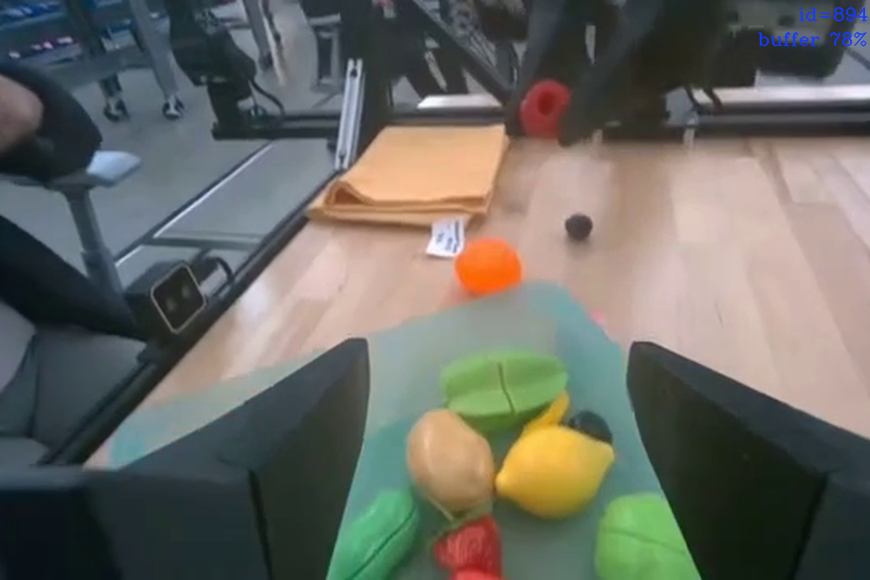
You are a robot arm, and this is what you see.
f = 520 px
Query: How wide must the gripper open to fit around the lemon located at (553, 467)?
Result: The real width of the lemon located at (553, 467) is roughly 4.6 centimeters.
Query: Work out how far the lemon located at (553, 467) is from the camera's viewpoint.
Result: Along the camera's viewing axis, the lemon located at (553, 467) is 24.9 centimeters out.
